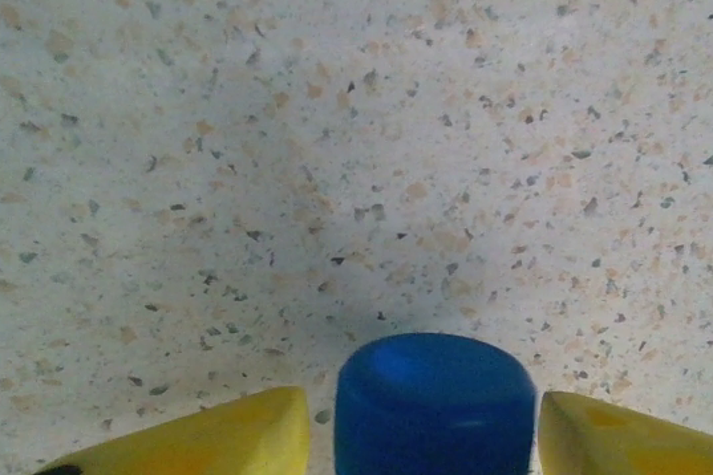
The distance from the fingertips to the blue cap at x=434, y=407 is 1 centimetre.
